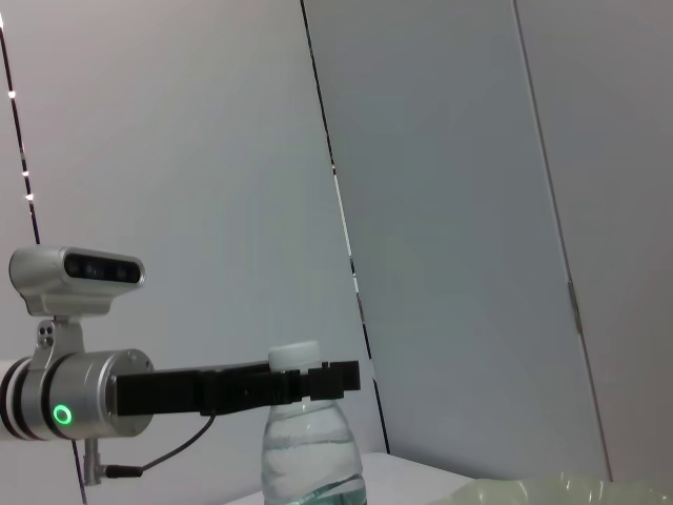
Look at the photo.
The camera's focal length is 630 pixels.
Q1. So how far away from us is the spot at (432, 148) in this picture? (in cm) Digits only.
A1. 71.8

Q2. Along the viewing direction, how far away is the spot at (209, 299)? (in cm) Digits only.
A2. 83.2

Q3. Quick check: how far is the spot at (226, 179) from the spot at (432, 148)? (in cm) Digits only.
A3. 29.5

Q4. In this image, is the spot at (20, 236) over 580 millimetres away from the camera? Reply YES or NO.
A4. YES

